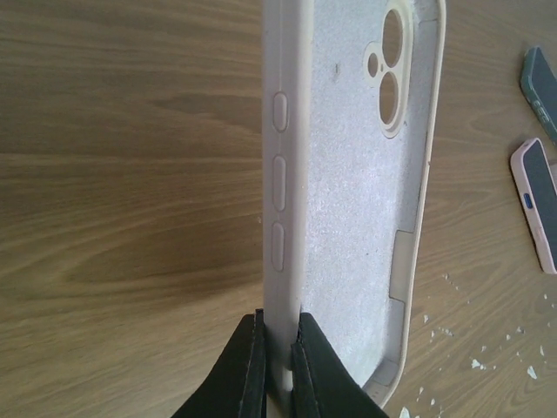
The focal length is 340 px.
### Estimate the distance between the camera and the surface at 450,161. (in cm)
30.6 cm

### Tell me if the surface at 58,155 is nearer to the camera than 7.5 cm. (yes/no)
no

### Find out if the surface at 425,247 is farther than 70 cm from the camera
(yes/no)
no

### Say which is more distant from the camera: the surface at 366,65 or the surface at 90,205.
the surface at 90,205

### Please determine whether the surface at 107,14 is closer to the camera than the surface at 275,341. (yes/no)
no

